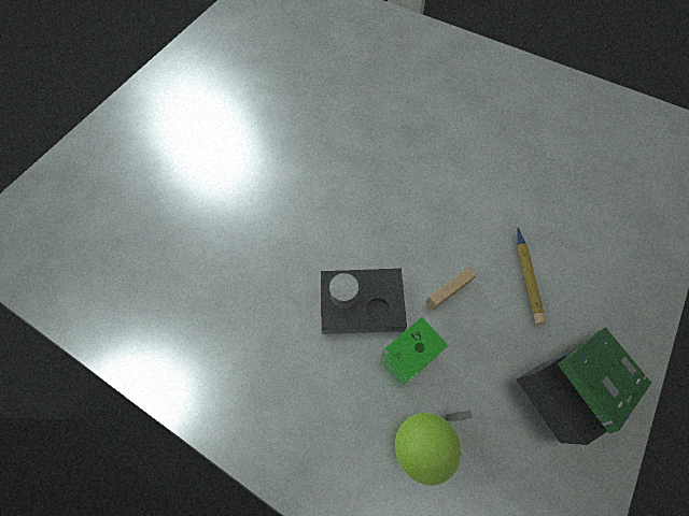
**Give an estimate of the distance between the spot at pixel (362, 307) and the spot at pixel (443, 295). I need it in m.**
0.104

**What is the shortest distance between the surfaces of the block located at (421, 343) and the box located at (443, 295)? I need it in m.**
0.033

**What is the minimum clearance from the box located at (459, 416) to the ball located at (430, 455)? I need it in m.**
0.006

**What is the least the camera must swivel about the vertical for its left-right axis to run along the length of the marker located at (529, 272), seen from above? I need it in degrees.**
88

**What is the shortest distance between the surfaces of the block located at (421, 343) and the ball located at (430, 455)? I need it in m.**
0.034

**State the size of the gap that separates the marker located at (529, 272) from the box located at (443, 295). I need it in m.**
0.070

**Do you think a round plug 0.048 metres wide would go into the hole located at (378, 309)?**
Nope

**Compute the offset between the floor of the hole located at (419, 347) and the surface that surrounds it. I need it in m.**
0.009

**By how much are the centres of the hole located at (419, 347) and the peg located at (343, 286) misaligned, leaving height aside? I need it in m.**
0.112

